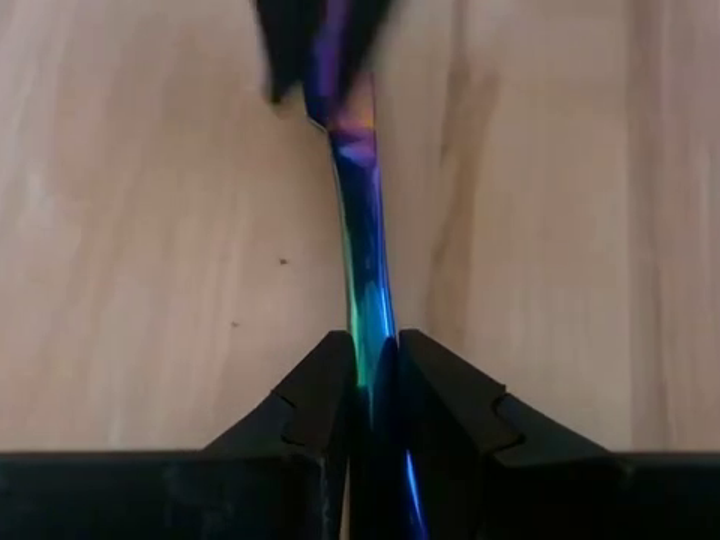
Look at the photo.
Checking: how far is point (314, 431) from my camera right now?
2.5 in
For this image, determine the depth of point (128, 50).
5.7 in
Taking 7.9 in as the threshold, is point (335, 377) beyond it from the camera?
No
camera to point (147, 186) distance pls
5.1 in
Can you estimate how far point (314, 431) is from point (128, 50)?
5.4 in
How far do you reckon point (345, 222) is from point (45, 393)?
3.3 in
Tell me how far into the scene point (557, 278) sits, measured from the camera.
4.7 in
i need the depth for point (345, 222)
4.6 in
